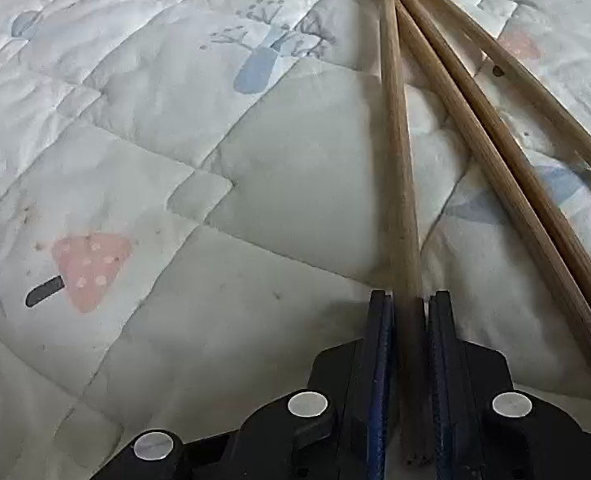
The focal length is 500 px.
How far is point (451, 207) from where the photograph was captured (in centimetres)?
14.4

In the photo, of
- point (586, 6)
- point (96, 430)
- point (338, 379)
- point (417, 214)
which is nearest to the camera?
point (338, 379)

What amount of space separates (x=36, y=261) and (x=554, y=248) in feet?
0.515

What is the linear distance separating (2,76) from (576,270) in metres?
0.247

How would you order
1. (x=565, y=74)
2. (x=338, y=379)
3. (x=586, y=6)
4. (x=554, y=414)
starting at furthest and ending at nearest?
(x=586, y=6)
(x=565, y=74)
(x=338, y=379)
(x=554, y=414)

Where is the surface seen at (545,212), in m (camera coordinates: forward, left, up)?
(0.135, -0.073, 0.007)

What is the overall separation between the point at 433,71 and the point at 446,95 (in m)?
0.014

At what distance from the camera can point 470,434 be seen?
75mm

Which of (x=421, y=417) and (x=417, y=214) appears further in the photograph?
(x=417, y=214)

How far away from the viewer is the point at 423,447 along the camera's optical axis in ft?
0.364

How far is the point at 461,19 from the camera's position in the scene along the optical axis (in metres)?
0.185

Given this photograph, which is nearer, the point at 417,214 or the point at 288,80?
the point at 417,214

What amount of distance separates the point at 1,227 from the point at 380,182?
13.2 cm

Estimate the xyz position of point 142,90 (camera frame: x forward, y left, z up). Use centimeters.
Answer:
(18.2, 6.1, 5.5)

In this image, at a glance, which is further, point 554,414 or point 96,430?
point 96,430

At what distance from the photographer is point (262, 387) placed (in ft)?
0.404

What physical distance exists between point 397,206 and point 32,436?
126 millimetres

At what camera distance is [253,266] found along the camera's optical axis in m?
0.141

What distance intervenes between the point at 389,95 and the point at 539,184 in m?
0.059

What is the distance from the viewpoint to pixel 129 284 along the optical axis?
0.140m

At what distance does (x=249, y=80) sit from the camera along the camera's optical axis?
17.9 centimetres

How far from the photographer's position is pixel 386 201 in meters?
0.148

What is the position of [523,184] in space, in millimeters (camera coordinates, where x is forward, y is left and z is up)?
(141, -69, 16)
